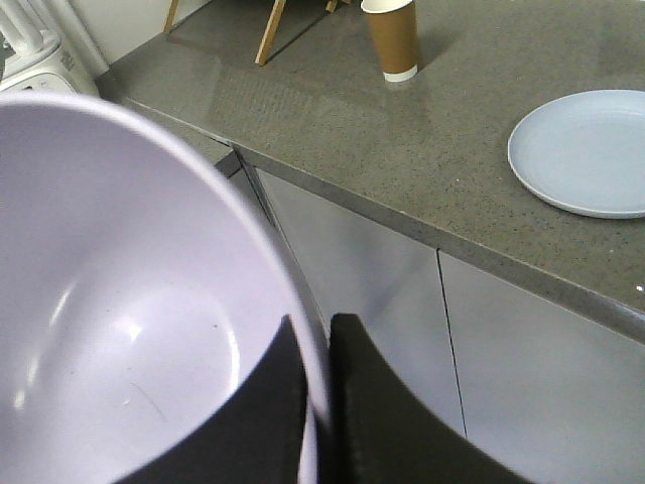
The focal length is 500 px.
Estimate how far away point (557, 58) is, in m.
0.781
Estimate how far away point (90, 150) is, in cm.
13.3
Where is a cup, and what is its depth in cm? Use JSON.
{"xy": [390, 17], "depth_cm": 76.7}
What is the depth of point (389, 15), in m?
0.764
